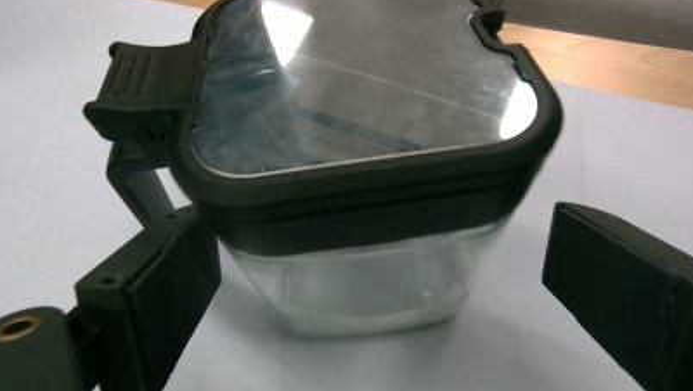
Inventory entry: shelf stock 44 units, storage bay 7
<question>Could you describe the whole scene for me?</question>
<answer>A clear, tapered container with a black-framed, shiny lid sits on a white surface. Black gripper fingers reach in from the left and right, and a strip of wood-coloured surface shows at the top. Bright reflections of light gleam on the lid.</answer>
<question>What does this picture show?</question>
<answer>It shows a clear container with a black-rimmed lid standing on a white surface between two black gripper fingers.</answer>
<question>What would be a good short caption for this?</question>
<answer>Clear container between gripper fingers</answer>
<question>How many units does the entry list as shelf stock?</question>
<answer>The entry lists 44 units as shelf stock.</answer>
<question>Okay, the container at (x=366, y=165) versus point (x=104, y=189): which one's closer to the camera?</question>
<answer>The container at (x=366, y=165), I think.</answer>
